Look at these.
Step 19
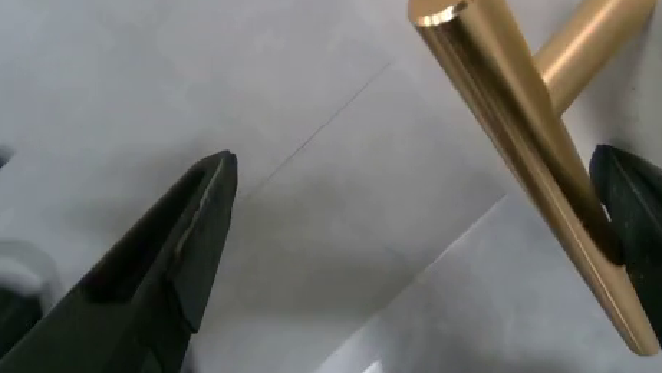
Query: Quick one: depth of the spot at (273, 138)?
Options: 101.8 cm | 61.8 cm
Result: 61.8 cm
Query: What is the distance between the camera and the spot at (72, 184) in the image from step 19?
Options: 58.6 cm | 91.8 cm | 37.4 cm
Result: 58.6 cm
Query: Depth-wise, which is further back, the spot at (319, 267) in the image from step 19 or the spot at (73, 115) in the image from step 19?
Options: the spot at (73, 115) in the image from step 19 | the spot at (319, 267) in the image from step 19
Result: the spot at (319, 267) in the image from step 19
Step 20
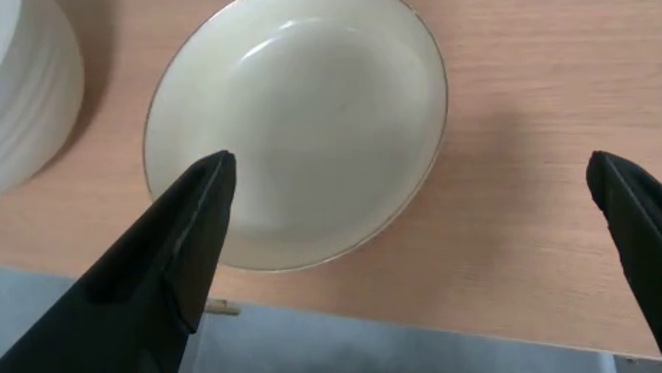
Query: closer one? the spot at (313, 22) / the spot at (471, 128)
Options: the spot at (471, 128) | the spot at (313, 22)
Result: the spot at (471, 128)
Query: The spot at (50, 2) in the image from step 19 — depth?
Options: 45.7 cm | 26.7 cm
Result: 45.7 cm
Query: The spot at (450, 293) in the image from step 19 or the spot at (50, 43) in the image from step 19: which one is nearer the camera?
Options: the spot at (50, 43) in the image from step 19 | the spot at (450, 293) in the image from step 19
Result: the spot at (50, 43) in the image from step 19
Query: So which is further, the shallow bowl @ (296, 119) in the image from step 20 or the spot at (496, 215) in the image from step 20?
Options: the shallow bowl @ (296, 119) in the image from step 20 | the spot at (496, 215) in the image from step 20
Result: the shallow bowl @ (296, 119) in the image from step 20
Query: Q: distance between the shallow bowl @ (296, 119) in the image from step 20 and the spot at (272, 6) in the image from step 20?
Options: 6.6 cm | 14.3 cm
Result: 6.6 cm
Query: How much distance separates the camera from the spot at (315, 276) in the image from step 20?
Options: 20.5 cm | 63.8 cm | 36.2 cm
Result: 20.5 cm
